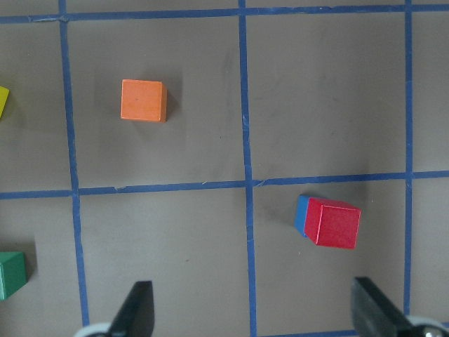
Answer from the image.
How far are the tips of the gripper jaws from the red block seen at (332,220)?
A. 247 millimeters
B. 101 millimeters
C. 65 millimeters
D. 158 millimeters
A
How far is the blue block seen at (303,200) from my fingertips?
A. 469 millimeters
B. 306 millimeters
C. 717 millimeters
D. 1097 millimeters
B
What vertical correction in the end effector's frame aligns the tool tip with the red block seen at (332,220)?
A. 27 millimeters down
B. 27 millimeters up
A
